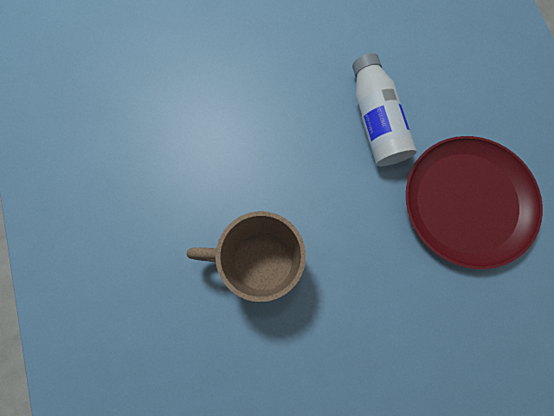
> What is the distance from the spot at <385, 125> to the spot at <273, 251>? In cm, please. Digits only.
17.4
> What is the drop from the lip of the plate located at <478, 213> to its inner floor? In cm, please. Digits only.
1.2
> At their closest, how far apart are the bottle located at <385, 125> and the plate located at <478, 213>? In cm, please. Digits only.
0.6
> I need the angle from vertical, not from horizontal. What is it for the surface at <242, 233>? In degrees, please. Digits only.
7
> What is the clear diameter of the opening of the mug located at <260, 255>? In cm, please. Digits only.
7.0
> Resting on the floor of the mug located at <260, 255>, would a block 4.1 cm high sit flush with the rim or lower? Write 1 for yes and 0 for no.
1
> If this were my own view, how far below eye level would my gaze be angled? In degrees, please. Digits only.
78
